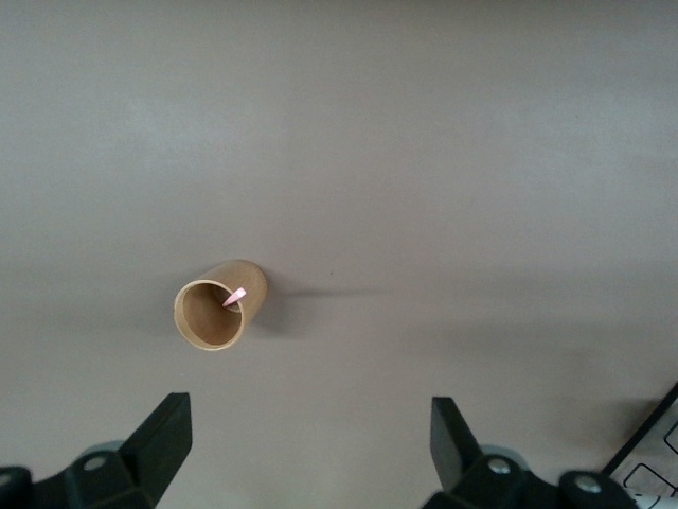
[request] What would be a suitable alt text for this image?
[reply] A gripper's view of a hollow tan cylinder on a plain grey surface.
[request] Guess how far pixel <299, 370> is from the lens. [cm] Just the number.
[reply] 59.9
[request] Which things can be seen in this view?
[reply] tan hollow cylinder, pink item, black gripper fingers, grey surface, dark-edged item in the corner
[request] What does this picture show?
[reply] A tan, cup-like cylinder with a small pink item in its opening sits on a plain grey surface, with two dark gripper fingers at the bottom edge.
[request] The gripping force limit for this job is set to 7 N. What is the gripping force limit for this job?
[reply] The gripping force limit is 7 N.
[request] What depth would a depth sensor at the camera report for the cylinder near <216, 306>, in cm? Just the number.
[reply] 53.8
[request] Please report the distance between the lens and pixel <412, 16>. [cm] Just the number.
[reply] 50.8
